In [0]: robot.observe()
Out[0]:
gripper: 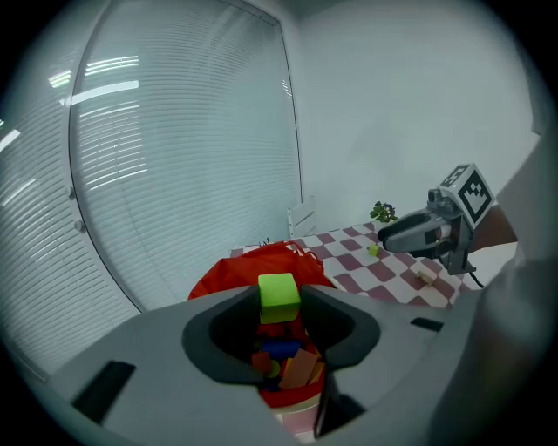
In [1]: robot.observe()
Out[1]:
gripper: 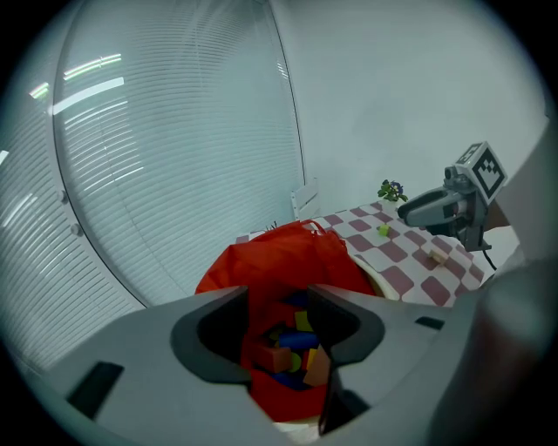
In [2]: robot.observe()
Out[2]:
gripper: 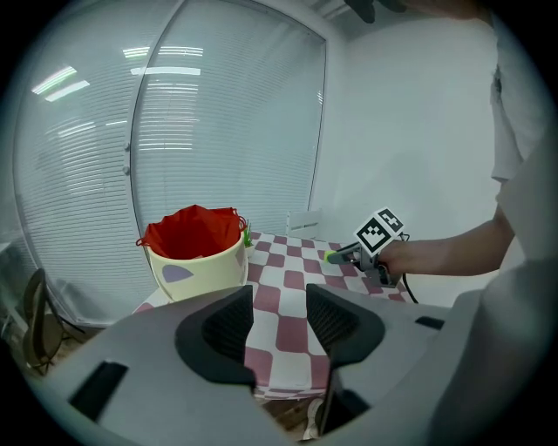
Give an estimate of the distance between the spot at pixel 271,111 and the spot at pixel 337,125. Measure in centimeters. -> 58.2 centimetres
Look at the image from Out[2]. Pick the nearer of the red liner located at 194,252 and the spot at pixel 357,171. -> the red liner located at 194,252
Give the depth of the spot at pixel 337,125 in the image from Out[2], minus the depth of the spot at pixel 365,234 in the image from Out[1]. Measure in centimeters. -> 42.5 centimetres
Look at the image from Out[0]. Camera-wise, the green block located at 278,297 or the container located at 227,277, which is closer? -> the green block
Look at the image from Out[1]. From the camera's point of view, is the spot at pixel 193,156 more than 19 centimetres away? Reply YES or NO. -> YES
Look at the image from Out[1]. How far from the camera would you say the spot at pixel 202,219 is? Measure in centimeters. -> 47.2 centimetres
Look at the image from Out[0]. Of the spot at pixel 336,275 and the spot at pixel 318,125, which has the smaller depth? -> the spot at pixel 336,275
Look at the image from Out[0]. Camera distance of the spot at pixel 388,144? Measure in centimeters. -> 63.4 centimetres
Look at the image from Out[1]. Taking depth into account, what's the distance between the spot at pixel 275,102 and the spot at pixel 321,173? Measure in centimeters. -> 65.4 centimetres
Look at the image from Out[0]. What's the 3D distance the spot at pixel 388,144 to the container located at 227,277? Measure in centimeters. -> 108.0 centimetres
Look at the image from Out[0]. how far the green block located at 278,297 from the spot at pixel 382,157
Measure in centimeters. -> 104.0 centimetres
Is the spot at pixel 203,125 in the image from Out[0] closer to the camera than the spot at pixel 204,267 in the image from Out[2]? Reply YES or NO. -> NO
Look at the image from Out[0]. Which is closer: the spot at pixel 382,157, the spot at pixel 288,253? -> the spot at pixel 288,253
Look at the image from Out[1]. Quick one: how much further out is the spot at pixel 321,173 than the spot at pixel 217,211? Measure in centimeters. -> 52.9 centimetres
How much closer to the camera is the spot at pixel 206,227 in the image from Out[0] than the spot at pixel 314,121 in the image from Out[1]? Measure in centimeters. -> 34.0 centimetres
